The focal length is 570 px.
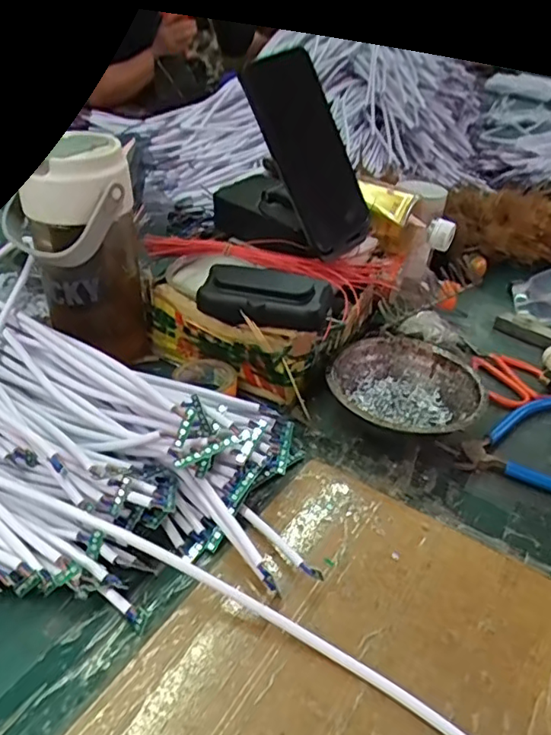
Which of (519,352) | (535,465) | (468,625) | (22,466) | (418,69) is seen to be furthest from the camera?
(418,69)

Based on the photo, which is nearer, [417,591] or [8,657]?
[8,657]

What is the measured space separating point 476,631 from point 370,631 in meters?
0.064

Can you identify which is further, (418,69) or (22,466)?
(418,69)

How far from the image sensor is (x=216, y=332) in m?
0.479

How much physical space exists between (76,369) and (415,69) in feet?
3.003

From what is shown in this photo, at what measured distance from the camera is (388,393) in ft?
1.638

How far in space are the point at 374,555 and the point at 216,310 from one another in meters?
0.223

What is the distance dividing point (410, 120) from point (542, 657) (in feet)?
3.180

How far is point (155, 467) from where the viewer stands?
386mm

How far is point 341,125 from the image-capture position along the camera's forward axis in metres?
1.030

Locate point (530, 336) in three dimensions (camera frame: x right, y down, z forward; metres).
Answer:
(0.277, -0.033, 0.624)

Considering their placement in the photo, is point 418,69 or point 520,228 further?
point 418,69

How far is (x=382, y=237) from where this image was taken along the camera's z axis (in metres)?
0.593

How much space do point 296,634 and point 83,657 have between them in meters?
0.114

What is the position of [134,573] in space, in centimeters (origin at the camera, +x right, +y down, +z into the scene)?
(-8.4, 12.3, 34.2)

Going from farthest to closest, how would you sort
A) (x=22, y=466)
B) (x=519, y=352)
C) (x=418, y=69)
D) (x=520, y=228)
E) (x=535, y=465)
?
(x=418, y=69)
(x=520, y=228)
(x=519, y=352)
(x=535, y=465)
(x=22, y=466)

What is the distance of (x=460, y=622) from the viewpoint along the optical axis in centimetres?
33.8

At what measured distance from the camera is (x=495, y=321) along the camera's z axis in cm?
63.8

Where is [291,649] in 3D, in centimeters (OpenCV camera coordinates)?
(0.9, 15.3, 31.2)

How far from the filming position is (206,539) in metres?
0.365

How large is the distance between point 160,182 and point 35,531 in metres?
0.611

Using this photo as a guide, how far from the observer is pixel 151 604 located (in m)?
0.334
